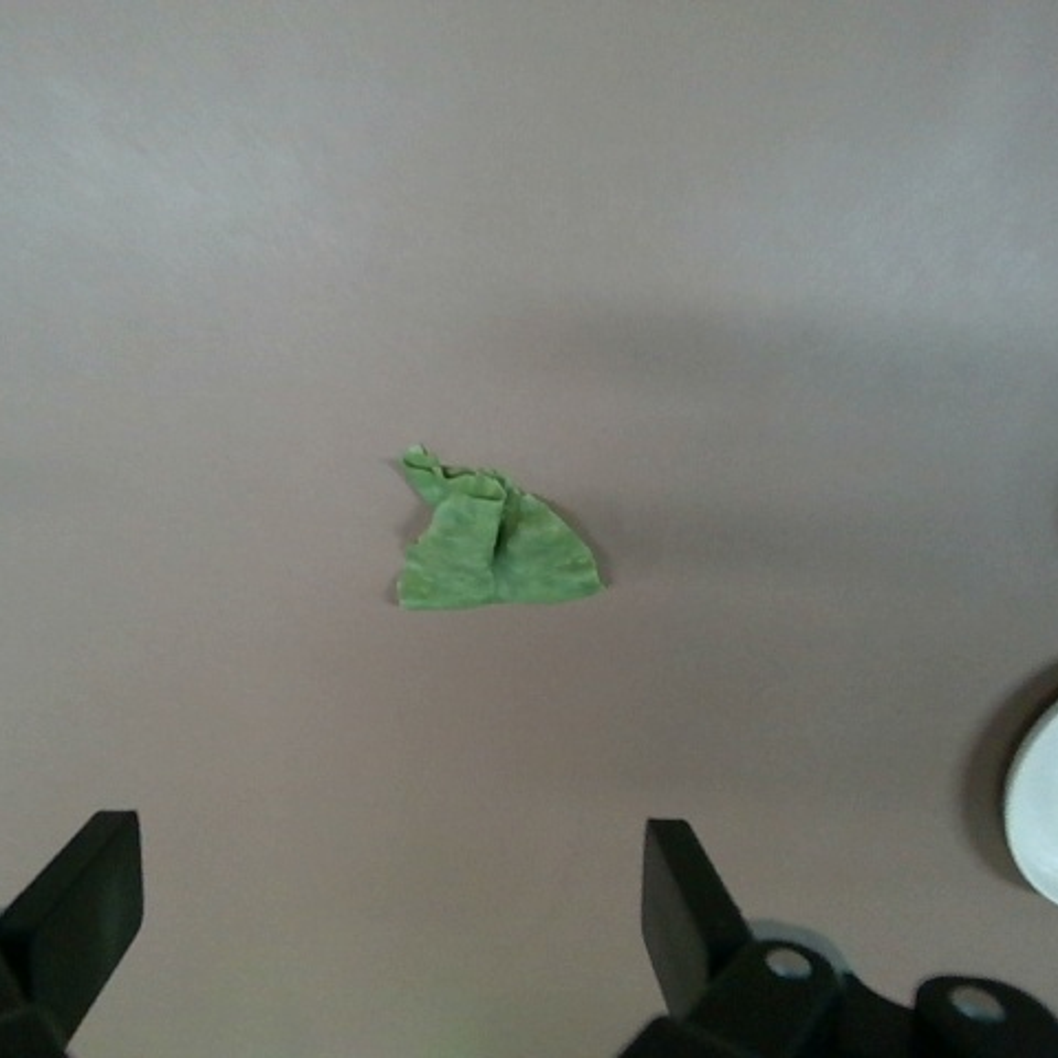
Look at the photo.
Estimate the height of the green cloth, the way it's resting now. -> 17 mm
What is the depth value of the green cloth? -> 480 mm
